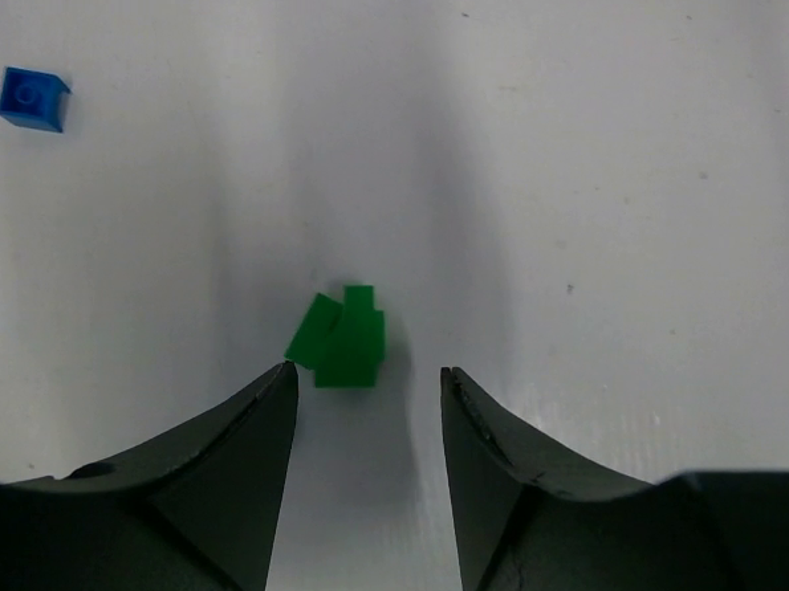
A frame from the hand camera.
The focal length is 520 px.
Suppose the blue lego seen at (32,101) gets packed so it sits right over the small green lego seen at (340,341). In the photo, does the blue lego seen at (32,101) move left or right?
right

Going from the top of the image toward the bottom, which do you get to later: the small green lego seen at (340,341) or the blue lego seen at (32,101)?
the small green lego

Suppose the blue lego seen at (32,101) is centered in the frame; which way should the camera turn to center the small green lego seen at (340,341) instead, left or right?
right

